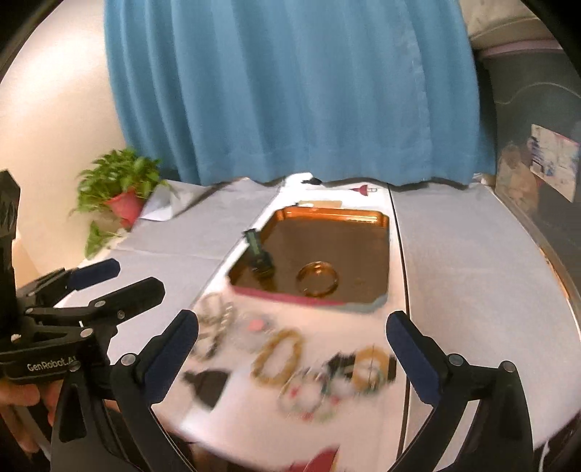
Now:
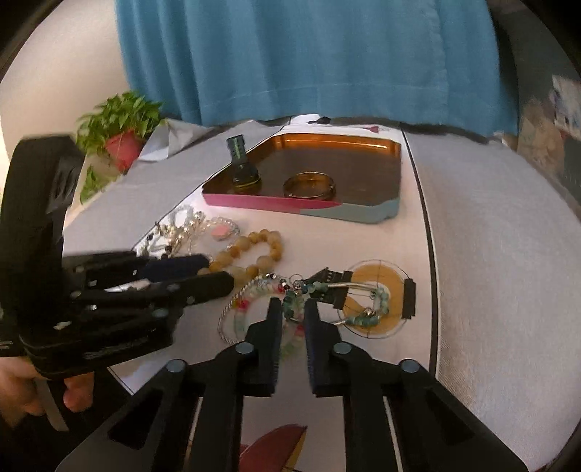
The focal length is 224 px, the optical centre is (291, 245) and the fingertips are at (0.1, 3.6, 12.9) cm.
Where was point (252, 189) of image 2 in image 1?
[269, 277]
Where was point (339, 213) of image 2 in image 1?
[343, 308]
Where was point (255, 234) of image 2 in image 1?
[282, 332]
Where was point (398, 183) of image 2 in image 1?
[387, 272]
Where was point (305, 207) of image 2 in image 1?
[317, 303]
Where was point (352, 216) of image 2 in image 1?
[353, 309]
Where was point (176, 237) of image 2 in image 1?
[217, 329]
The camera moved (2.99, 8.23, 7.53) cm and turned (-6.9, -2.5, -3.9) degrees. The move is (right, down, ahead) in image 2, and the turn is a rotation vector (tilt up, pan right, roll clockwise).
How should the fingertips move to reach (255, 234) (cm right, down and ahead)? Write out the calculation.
In image 1: (282, 332)
Lens distortion: too large to triangulate
Estimated depth ≈ 20.2 cm
Right of the camera = (x - centre x) · depth / focal length = (255 - 291) · 20.2 / 224 = -3.2 cm
Down from the camera = (y - centre y) · depth / focal length = (234 - 245) · 20.2 / 224 = -1.0 cm
From the fingertips = (right, down, depth) - fingertips = (-3.2, -1.0, 20.2) - (0.1, 3.6, 12.9) = (-3.3, -4.6, 7.3) cm
Between the fingers? no
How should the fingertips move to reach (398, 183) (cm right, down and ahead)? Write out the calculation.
In image 1: (387, 272)
Lens distortion: too large to triangulate
Estimated depth ≈ 23.4 cm
Right of the camera ≈ 12.6 cm
Down from the camera ≈ -7.3 cm
From the fingertips = (right, down, depth) - fingertips = (12.6, -7.3, 23.4) - (0.1, 3.6, 12.9) = (12.5, -10.9, 10.5) cm
Between the fingers? no
